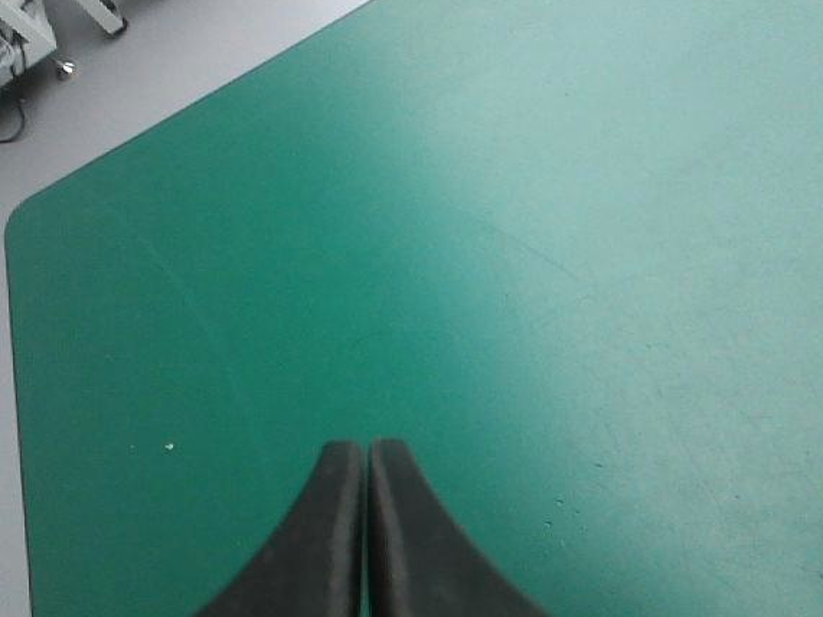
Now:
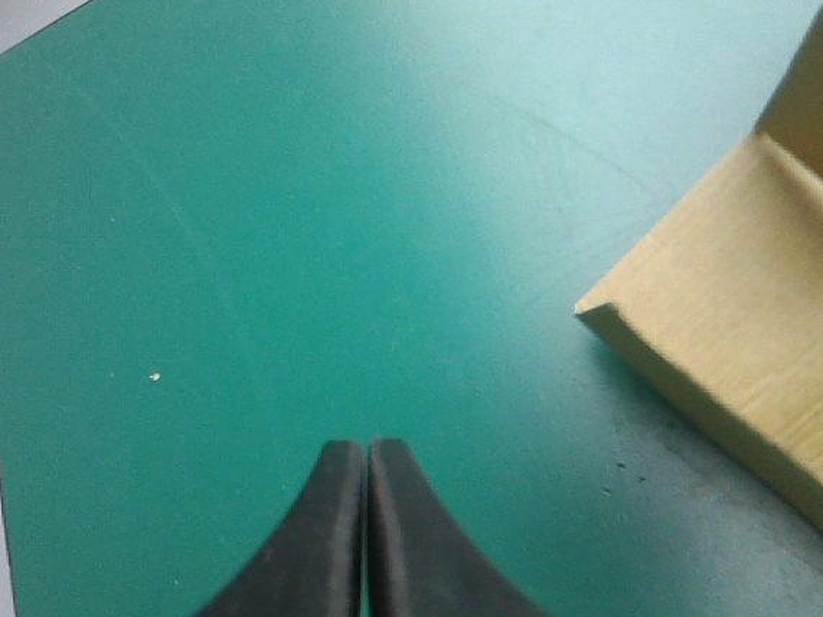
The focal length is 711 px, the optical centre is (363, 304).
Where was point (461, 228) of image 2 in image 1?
[428, 311]
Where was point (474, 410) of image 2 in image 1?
[439, 460]
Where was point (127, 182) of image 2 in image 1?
[152, 282]
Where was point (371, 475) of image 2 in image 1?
on the gripper
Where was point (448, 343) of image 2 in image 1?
[417, 405]
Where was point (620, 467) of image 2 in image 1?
[558, 503]
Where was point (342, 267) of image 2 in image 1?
[330, 346]
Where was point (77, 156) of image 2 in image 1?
[111, 262]
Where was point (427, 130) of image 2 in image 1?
[400, 236]
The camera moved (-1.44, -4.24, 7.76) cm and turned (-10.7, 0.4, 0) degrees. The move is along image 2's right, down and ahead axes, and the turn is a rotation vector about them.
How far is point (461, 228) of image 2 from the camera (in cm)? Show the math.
Match in image 1: (428, 311)
Lens distortion: small
Corrected for the turn = (428, 311) rotated by (10.7, -0.4, 0) degrees = (424, 177)
Disparity in y = 177 − 228 = -51 px
Pixels from centre = 177 − 304 = -127 px
Depth = (focal length × move down − pixels from centre × move ahead) / disparity = (711 × (-4.24) − (-127) × 7.76) / (-51) = (-3014.64 − (-985.52)) / (-51) = -2029.12 / (-51) = 39.8 cm
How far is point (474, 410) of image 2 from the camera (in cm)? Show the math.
Match in image 1: (439, 460)
Lens distortion: small
Corrected for the turn = (439, 460) rotated by (10.7, -0.4, 0) degrees = (432, 325)
Disparity in y = 325 − 410 = -85 px
Pixels from centre = 325 − 304 = 21 px
Depth = (focal length × move down − pixels from centre × move ahead) / disparity = (711 × (-4.24) − 21 × 7.76) / (-85) = (-3014.64 − 162.96) / (-85) = -3177.6 / (-85) = 37.4 cm
